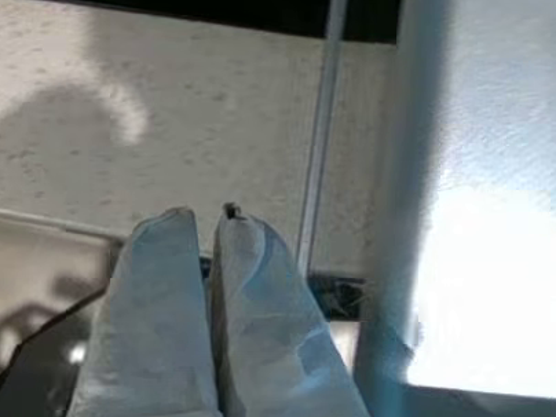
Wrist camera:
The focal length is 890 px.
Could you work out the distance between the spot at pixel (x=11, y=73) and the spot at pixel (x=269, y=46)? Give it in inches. 4.7 inches or so.
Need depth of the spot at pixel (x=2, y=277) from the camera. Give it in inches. Roughly 52.6 inches from the viewpoint.
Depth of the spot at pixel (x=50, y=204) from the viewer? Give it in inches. Looks like 15.7 inches.
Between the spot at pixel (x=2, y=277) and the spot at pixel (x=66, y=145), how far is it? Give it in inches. They're about 39.4 inches apart.
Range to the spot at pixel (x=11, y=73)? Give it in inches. Roughly 16.0 inches from the viewpoint.
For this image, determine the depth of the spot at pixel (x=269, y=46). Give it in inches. The spot at pixel (x=269, y=46) sits about 16.1 inches away.
